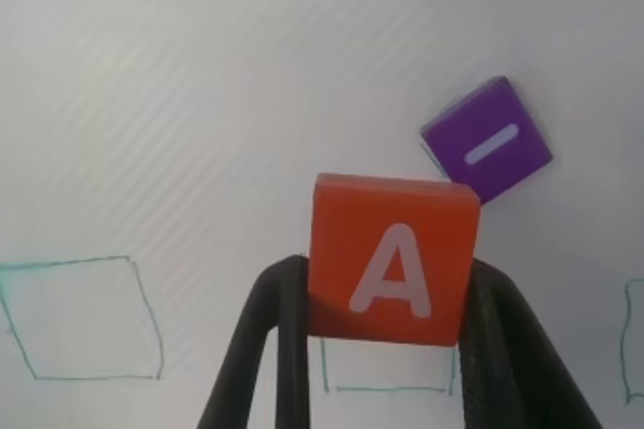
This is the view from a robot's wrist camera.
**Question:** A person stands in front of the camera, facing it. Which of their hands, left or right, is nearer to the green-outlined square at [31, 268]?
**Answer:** right

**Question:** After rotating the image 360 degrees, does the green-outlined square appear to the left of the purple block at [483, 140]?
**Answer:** yes

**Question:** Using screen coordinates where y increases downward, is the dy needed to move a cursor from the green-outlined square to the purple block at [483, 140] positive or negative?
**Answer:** negative

